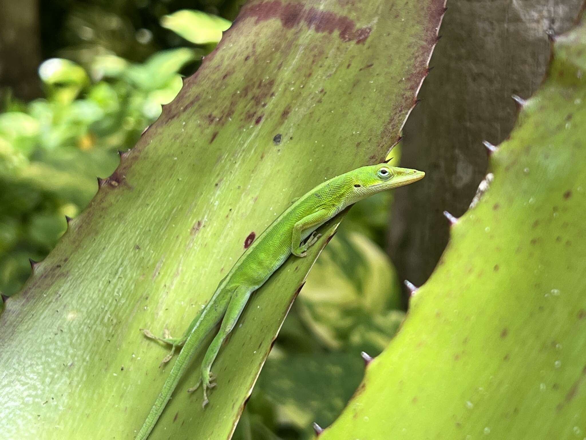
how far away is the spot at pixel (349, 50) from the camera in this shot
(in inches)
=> 14
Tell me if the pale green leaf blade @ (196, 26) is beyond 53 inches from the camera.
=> no
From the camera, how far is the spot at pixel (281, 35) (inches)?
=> 14
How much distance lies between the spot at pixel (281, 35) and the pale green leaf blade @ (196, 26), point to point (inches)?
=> 12
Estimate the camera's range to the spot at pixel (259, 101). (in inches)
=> 14
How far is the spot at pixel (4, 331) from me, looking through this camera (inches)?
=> 13
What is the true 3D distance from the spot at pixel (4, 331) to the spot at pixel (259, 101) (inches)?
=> 6
